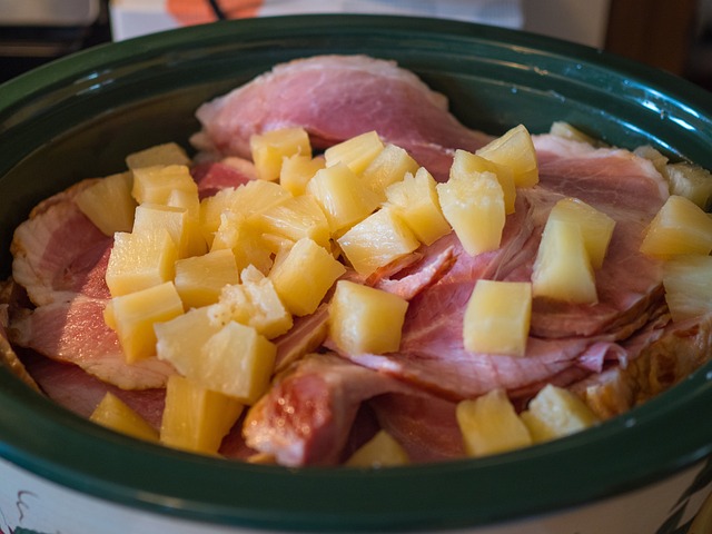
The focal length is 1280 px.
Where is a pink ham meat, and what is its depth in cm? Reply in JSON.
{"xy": [338, 109], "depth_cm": 51.4}
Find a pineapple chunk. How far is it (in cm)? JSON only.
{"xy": [474, 209], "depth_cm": 41.1}
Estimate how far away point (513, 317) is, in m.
0.394
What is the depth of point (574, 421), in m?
0.377
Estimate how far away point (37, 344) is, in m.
0.435
